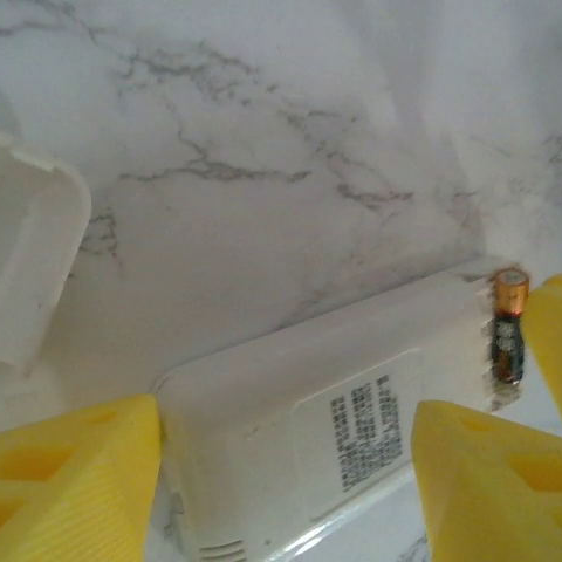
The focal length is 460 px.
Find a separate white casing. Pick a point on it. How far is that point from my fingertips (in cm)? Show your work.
Where the fingertips would meet: pixel (288, 422), depth ~ 9.5 cm
Separate white casing: pixel (264, 416), depth ~ 9.7 cm
Forward = object depth - fingertip depth = 9.7 - 9.5 = 0.2 cm
Right of the fingertips ~ -0.5 cm
Down from the fingertips ~ -0.1 cm
Straight-line distance = sqrt(forward**2 + right**2 + down**2) = sqrt(0.2**2 + (-0.5)**2 + (-0.1)**2) = 0.5 cm
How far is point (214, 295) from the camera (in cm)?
10.7
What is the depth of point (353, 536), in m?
0.141
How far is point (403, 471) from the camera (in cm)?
12.2
